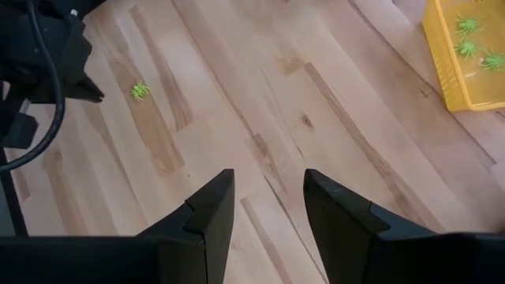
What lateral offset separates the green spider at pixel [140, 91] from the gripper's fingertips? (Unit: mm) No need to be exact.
Left: 180 millimeters
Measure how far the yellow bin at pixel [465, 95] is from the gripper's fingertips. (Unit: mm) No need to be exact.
252 millimeters
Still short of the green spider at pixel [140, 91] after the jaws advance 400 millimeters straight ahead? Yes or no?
No
